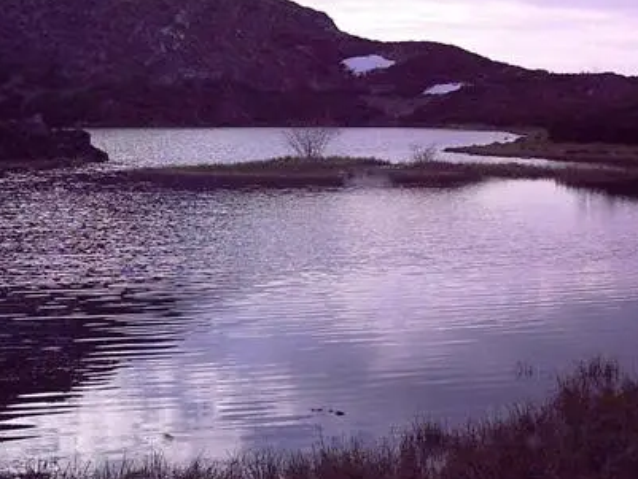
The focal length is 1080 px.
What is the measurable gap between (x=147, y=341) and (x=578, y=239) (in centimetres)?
1992

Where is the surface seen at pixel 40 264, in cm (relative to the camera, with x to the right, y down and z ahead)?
(-725, 66, 2827)

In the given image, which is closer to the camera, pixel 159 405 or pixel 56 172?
pixel 159 405

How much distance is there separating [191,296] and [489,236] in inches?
593

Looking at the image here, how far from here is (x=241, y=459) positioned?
464 inches

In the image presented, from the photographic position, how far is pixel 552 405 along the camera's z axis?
43.1 feet

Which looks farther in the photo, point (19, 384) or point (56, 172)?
point (56, 172)

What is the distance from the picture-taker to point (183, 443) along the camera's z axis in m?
12.7

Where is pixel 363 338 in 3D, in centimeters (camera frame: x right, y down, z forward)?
(79, 174, 1926)

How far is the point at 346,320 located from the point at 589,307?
5.25 metres

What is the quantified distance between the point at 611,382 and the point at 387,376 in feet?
10.8

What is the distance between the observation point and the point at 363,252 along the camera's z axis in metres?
32.0

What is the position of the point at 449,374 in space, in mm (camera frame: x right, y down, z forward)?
(1948, 2017, 16315)

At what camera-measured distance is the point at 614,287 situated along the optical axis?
25.3 m

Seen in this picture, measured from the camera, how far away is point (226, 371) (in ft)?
54.6

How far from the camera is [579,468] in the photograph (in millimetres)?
10040

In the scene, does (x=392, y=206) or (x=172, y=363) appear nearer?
(x=172, y=363)

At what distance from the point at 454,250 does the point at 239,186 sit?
1050 inches

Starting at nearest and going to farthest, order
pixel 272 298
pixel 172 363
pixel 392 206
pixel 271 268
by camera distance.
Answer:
pixel 172 363 < pixel 272 298 < pixel 271 268 < pixel 392 206

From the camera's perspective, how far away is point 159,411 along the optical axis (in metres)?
14.2

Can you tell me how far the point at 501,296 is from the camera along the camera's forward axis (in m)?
23.9

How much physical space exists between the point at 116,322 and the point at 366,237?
625 inches

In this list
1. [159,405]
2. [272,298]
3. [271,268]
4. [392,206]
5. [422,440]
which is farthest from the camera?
[392,206]
